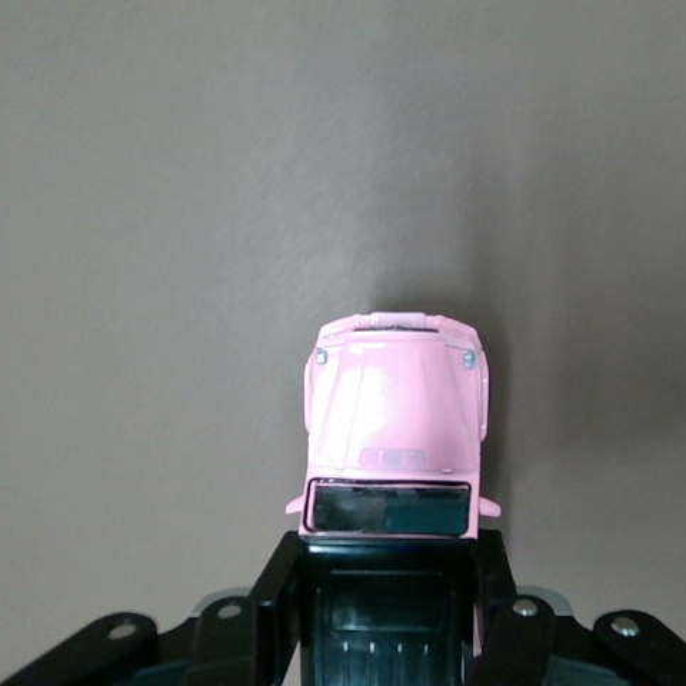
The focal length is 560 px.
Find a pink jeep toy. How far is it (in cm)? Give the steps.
Pixel: (395, 379)
Edge pixels: (392, 535), (395, 314)
Size in the image = √((395 - 392)² + (535 - 314)²) = 221 px
Real size ≈ 5.8 cm
Distance = focal length × real size / size in the image = 560 × 5.8 / 221 = 14.7 cm
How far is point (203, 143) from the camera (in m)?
0.197
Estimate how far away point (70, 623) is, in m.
0.224
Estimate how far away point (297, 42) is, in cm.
19.1
